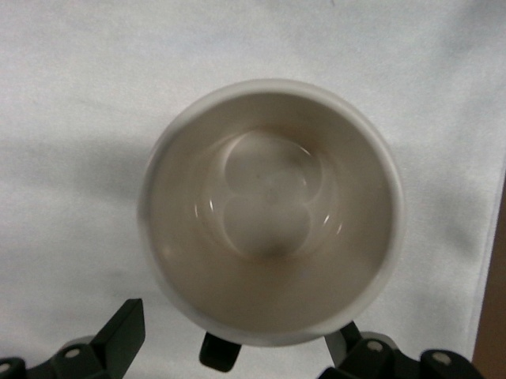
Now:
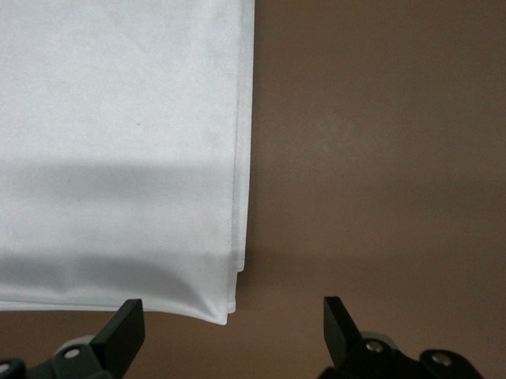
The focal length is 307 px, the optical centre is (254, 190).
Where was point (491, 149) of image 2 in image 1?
out of view
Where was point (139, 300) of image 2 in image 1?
on the gripper
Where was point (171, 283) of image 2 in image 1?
out of view
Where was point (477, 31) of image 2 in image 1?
out of view
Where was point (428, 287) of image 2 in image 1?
out of view
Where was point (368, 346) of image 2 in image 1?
on the gripper
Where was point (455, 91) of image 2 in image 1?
out of view
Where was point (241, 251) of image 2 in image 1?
out of view
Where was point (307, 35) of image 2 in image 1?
out of view
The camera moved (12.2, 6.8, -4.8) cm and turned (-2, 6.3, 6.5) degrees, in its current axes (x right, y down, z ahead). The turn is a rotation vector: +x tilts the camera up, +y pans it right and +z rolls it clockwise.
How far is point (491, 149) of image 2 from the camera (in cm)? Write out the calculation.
Match in image 1: out of view, so can't triangulate
Depth by eye ≈ 25.6 cm
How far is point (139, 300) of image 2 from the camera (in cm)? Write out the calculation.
Match in image 1: it moves with the camera, so can't triangulate
Depth by eye ≈ 14.6 cm
